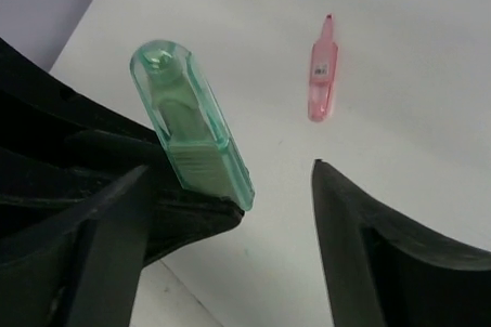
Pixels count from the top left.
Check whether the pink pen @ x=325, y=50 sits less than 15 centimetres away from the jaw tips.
no
